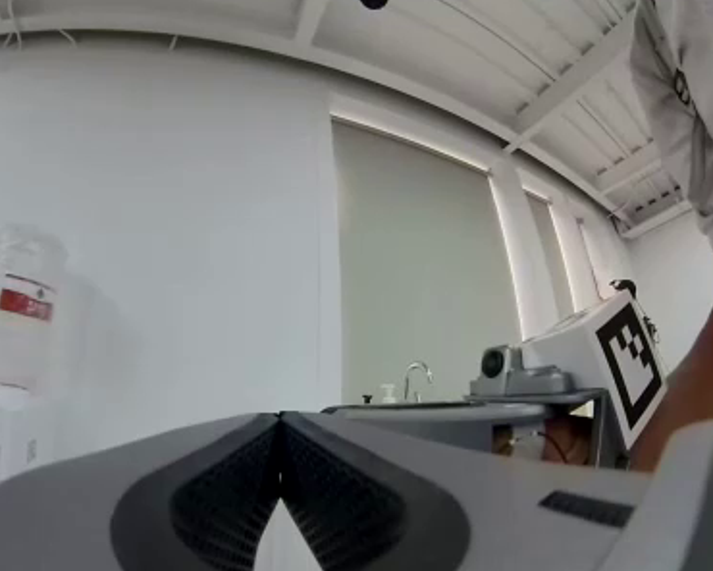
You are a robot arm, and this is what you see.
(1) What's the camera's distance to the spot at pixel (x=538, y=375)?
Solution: approximately 161 mm
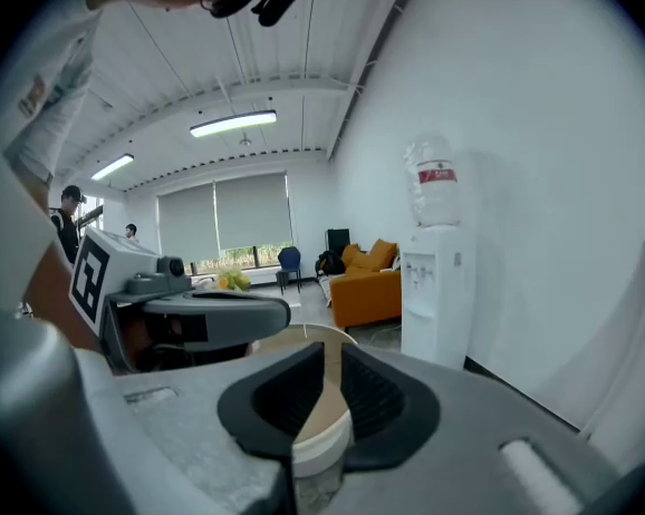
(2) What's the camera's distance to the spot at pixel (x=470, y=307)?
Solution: approximately 669 mm
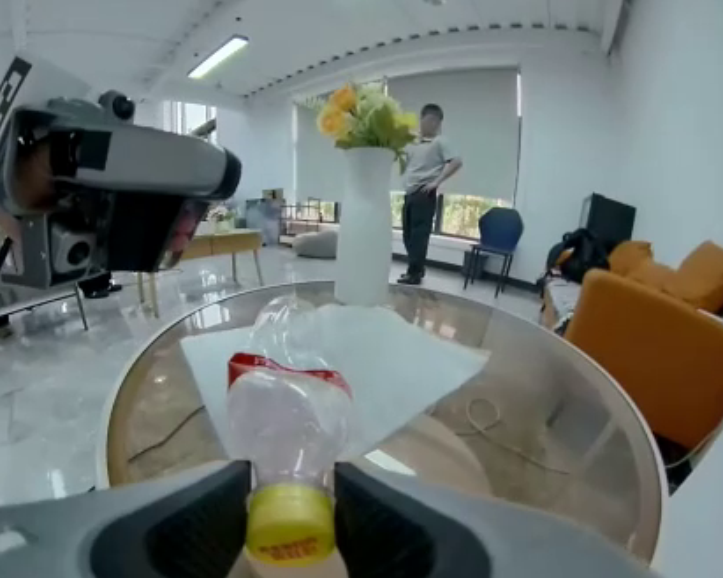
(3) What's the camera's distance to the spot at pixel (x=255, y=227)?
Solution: approximately 4497 mm
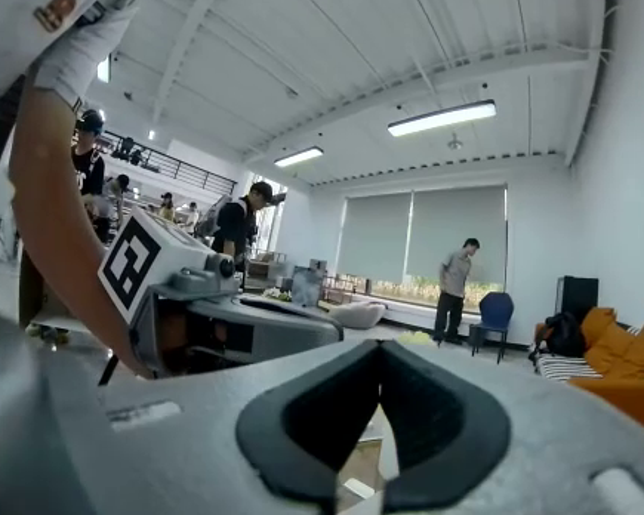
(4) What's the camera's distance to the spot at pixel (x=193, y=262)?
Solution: approximately 189 mm
